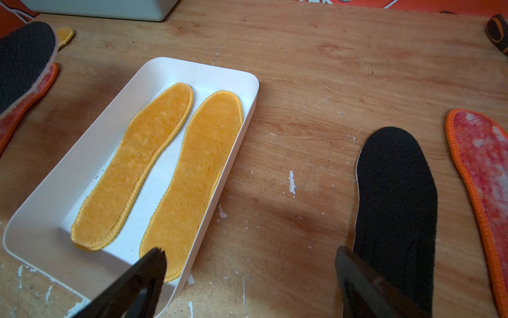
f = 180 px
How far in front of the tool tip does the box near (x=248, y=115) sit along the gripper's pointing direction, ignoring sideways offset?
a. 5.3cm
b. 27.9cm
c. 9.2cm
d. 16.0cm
d
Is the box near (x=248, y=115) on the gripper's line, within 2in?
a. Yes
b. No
a
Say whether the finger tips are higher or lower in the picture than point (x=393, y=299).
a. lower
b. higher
b
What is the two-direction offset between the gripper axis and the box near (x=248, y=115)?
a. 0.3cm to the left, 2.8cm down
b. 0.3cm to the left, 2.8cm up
b
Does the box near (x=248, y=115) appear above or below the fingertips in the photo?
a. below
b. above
b
